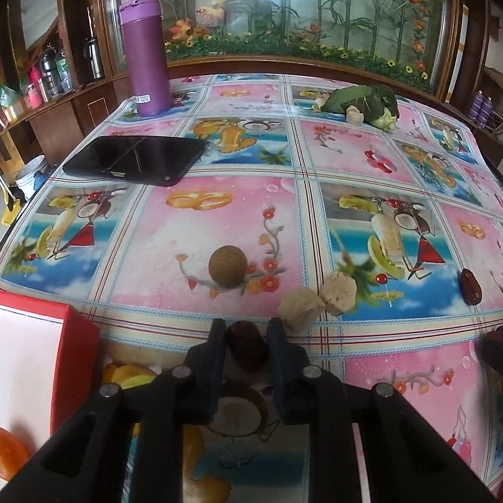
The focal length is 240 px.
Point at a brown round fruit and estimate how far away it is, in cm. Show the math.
Position in the image: (228, 261)
Endpoints: (221, 286), (233, 246)
Size in the image = √((233 - 221)² + (286 - 246)²) = 42 px
Actual size ≈ 2.4 cm
Distance from the camera = focal length × actual size / size in the image = 240 × 2.4 / 42 = 13.7 cm
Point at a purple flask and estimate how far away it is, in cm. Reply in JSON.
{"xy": [152, 95], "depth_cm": 28.5}
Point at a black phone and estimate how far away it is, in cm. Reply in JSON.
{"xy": [147, 159], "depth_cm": 20.9}
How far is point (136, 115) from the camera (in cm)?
31.9
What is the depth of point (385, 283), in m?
0.143
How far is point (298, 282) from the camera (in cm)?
14.5
